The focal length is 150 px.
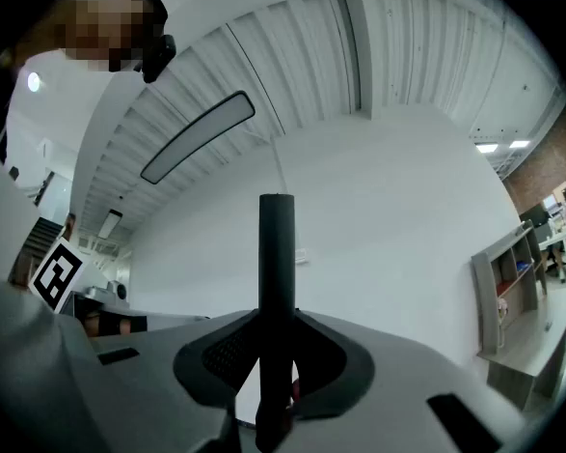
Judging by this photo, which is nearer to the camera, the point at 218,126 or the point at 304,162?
the point at 218,126

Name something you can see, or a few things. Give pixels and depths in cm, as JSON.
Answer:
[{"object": "wand", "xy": [277, 275], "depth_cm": 9.8}]

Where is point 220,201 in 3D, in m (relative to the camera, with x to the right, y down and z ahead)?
(-0.620, -0.254, 1.368)

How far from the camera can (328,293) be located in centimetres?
77.7

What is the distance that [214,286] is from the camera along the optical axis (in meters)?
1.043

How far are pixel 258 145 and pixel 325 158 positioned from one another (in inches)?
30.41

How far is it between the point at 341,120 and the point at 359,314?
1.652 metres

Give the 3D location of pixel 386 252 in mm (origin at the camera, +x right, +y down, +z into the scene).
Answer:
(603, 145, 745)

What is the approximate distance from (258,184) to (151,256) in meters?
1.777

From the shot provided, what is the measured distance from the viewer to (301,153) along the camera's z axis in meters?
1.231

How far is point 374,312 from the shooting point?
2.139 ft

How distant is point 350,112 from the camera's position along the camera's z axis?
1.242m

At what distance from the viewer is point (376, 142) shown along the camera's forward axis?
3.354 feet

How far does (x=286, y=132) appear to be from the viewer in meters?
1.390

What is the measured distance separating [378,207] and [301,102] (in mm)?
1131

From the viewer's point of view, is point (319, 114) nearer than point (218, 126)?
No

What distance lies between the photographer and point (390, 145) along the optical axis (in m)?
0.973

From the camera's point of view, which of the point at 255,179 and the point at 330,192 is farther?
the point at 255,179
